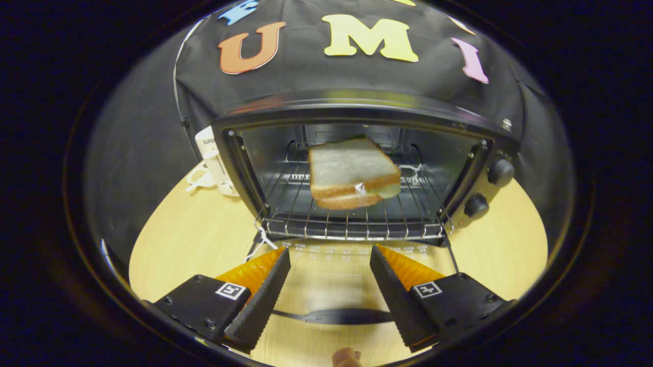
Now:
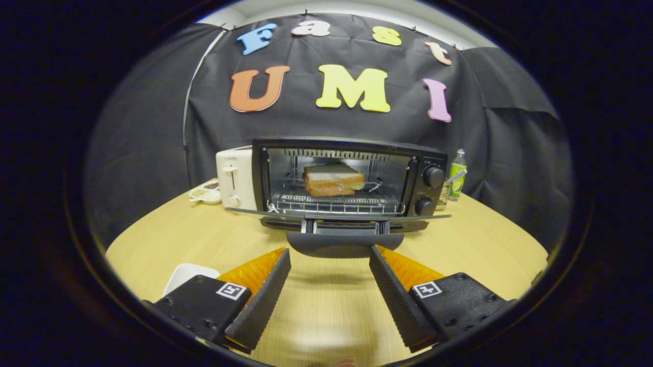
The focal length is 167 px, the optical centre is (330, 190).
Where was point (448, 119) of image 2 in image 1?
[485, 81]
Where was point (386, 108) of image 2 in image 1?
[414, 58]
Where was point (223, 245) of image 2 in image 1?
[224, 249]
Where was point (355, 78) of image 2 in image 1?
[370, 27]
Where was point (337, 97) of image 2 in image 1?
[351, 44]
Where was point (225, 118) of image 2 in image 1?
[218, 83]
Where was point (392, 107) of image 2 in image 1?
[420, 57]
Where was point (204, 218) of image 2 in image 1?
[204, 211]
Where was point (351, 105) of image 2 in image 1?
[369, 52]
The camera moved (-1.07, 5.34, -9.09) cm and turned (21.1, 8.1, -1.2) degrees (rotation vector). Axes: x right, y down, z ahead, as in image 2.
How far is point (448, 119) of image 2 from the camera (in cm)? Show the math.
Match in image 1: (485, 81)
Lens distortion: too large to triangulate
Estimated depth: about 59.2 cm
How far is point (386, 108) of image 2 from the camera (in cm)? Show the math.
Match in image 1: (414, 58)
Lens distortion: too large to triangulate
Estimated depth: about 59.8 cm
